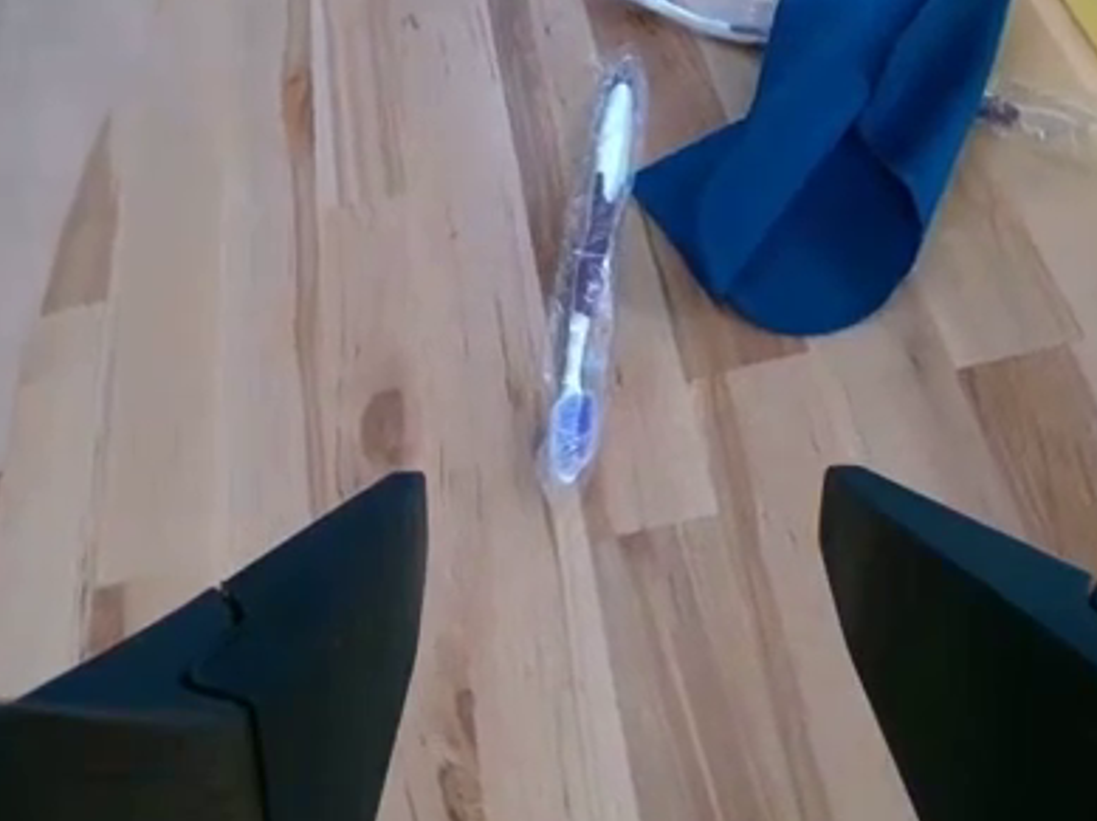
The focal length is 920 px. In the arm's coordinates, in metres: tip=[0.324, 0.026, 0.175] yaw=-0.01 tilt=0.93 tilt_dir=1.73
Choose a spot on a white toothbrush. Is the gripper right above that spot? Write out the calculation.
White toothbrush: pixel (678, 1)
Where the gripper would land: (735, 739)
Gap right in the picture ~ 0.007 m (as if seen from straight overhead; perspective puts the point's pixel left of the landing spot)
Gap up in the picture ~ 0.309 m
Picture right, in the arm's axes = (cos(yaw), sin(yaw)) = (cos(-0.01), sin(-0.01)) = (1.000, -0.010)
Picture up, in the arm's axes = (-sin(yaw), cos(yaw)) = (0.010, 1.000)
Move = gap right * picture right + gap up * picture up = 0.007 * (1.000, -0.010) + 0.309 * (0.010, 1.000) = (0.010, 0.309) m
Target = tip + move = (0.324, 0.026) + (0.010, 0.309) = (0.334, 0.335) m
Distance to move = sqrt(0.010**2 + 0.309**2) = 0.309 m
Lined up (within 0.02 m)? 0.309 >= 0.02, so no
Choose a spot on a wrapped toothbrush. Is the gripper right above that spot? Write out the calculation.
Wrapped toothbrush: pixel (587, 275)
Where the gripper would land: (735, 739)
Gap right in the picture ~ -0.037 m
Gap up in the picture ~ 0.158 m
Picture right, in the arm's axes = (cos(yaw), sin(yaw)) = (cos(-0.01), sin(-0.01)) = (1.000, -0.010)
Picture up, in the arm's axes = (-sin(yaw), cos(yaw)) = (0.010, 1.000)
Move = gap right * picture right + gap up * picture up = -0.037 * (1.000, -0.010) + 0.158 * (0.010, 1.000) = (-0.035, 0.158) m
Target = tip + move = (0.324, 0.026) + (-0.035, 0.158) = (0.289, 0.184) m
Distance to move = sqrt((-0.035)**2 + 0.158**2) = 0.162 m
Lined up (within 0.02 m)? 0.162 >= 0.02, so no
